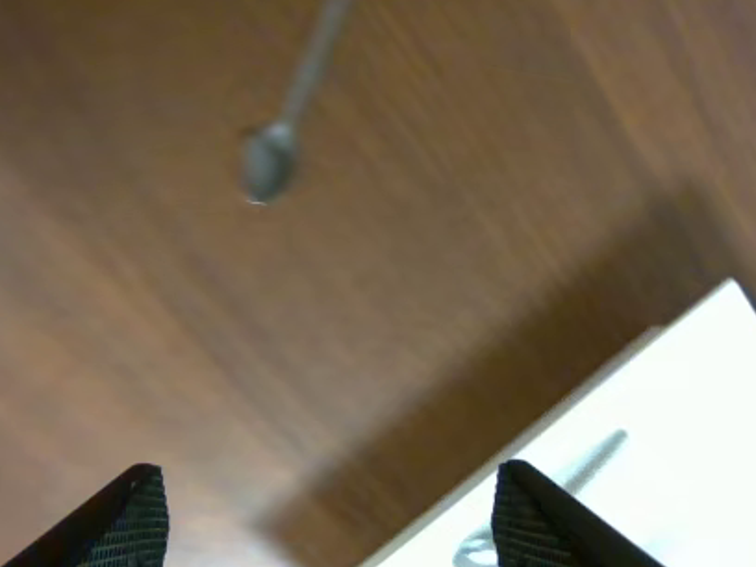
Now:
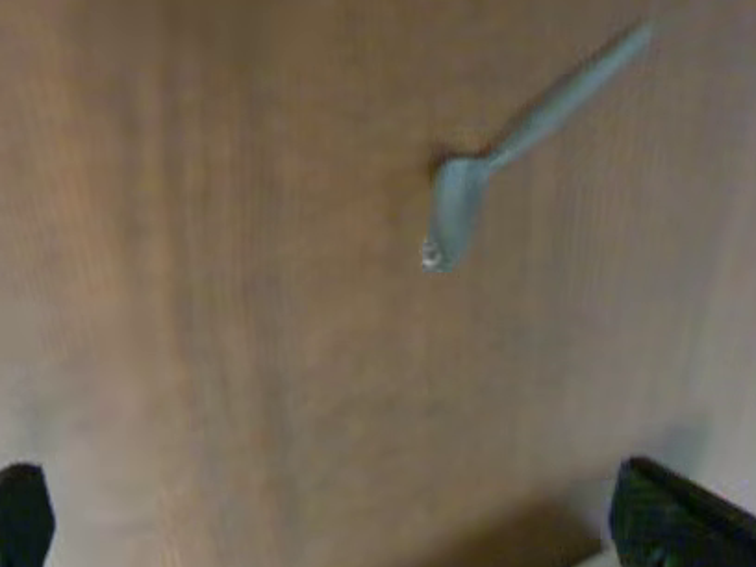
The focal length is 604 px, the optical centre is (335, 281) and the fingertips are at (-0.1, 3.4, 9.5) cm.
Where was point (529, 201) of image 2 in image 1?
[333, 123]
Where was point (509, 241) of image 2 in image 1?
[337, 154]
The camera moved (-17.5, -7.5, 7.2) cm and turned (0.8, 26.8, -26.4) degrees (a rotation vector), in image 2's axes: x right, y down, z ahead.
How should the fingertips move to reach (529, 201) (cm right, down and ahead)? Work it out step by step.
In image 1: (333, 123)
Lens distortion: small
Without the rotation = (333, 123) rotated by (-0.8, -26.8, 26.4) degrees = (120, 67)
Parallax in x = 120 − 529 = -409 px
Pixels from centre = 120 − 335 = -215 px
Depth = (focal length × move right − pixels from centre × move ahead) ÷ parallax = (604 × (-17.5) − (-215) × 7.2) ÷ (-409) = (-10570 − (-1548)) ÷ (-409) = -9022 ÷ (-409) = 22.1 cm
Right of the camera = (x − centre x) × depth ÷ focal length = (529 − 335) × 22.1 ÷ 604 = 7.1 cm
Down from the camera = (y − centre y) × depth ÷ focal length = (201 − 281) × 22.1 ÷ 604 = -2.9 cm
From the fingertips = (right, down, depth) − fingertips = (7.1, -2.9, 22.1) − (-0.1, 3.4, 9.5) = (7.2, -6.3, 12.6) cm
Would the fingertips close on that exact spot? no
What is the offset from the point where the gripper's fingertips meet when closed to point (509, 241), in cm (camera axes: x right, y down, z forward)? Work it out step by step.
In image 1: (337, 154)
Lens distortion: small
Without the rotation = (337, 154) rotated by (-0.8, -26.8, 26.4) degrees = (108, 98)
Parallax in x = 108 − 509 = -401 px
Pixels from centre = 108 − 335 = -227 px
Depth = (focal length × move right − pixels from centre × move ahead) ÷ parallax = (604 × (-17.5) − (-227) × 7.2) ÷ (-401) = (-10570 − (-1634.4)) ÷ (-401) = -8935.6 ÷ (-401) = 22.3 cm
Right of the camera = (x − centre x) × depth ÷ focal length = (509 − 335) × 22.3 ÷ 604 = 6.4 cm
Down from the camera = (y − centre y) × depth ÷ focal length = (241 − 281) × 22.3 ÷ 604 = -1.5 cm
From the fingertips = (right, down, depth) − fingertips = (6.4, -1.5, 22.3) − (-0.1, 3.4, 9.5) = (6.5, -4.9, 12.8) cm
Would the fingertips close on that exact spot? no
